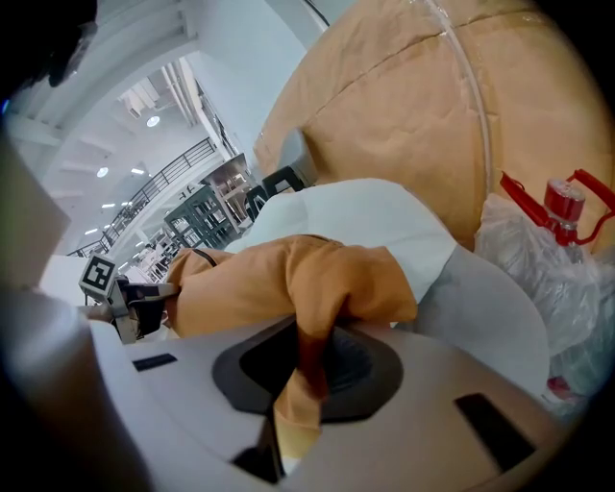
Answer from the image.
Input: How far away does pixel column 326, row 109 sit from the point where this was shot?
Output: Around 44.7 cm.
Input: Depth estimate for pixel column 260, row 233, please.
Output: Around 34.3 cm.
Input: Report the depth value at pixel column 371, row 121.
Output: Around 36.4 cm.
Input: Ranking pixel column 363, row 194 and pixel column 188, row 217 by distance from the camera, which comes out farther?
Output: Pixel column 188, row 217.
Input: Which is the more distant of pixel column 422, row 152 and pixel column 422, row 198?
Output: Pixel column 422, row 198.
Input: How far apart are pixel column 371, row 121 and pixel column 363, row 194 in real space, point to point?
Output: Around 37.6 cm.
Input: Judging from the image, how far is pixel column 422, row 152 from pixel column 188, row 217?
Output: Around 240.0 cm.
